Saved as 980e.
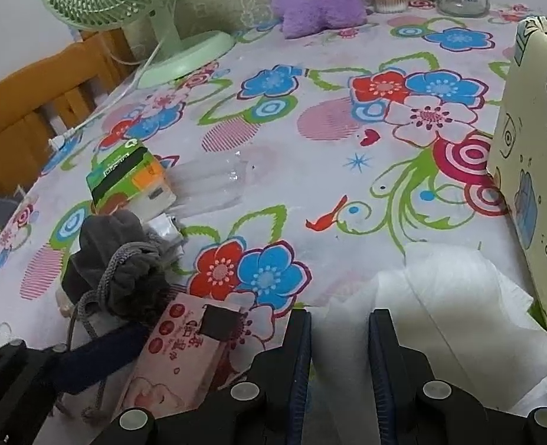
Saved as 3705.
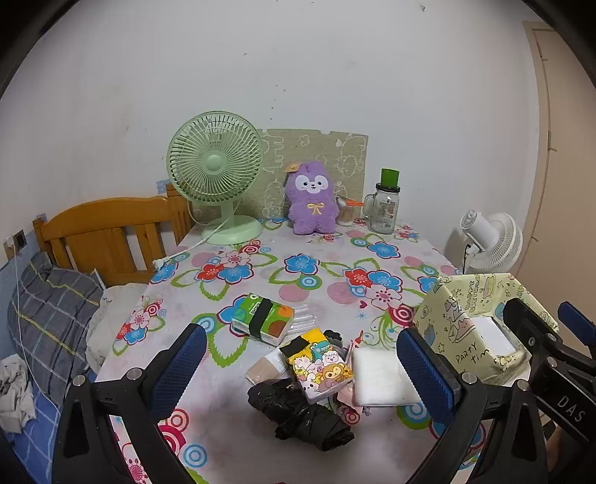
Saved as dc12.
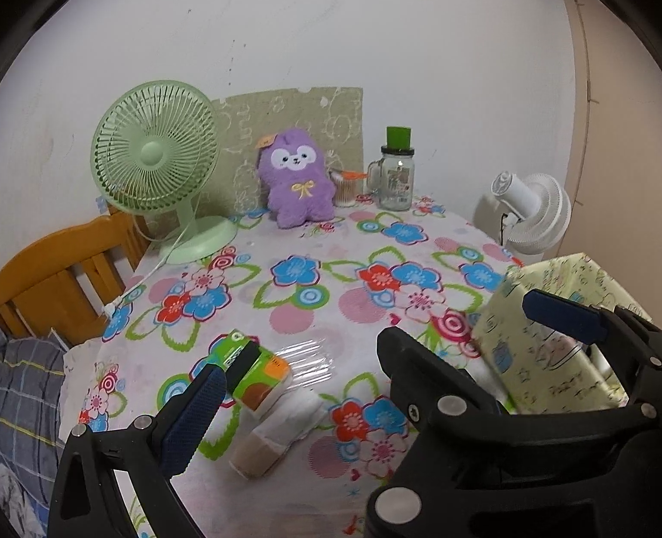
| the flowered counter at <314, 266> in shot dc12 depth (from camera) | 39.1cm |
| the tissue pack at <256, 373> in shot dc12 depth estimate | 20.2cm |
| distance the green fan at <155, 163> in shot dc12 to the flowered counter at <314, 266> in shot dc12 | 28.6cm |
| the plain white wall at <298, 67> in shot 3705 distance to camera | 49.6cm |
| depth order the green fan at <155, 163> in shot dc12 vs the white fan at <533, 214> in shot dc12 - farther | the white fan |
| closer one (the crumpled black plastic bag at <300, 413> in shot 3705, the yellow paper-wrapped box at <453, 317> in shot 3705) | the crumpled black plastic bag |
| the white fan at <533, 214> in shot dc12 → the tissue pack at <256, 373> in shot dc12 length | 84.6cm |
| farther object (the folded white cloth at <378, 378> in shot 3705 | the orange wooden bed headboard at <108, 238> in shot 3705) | the orange wooden bed headboard |
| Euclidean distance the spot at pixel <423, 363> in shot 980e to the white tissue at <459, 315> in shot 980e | 4.1cm |
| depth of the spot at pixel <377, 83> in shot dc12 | 52.1cm |
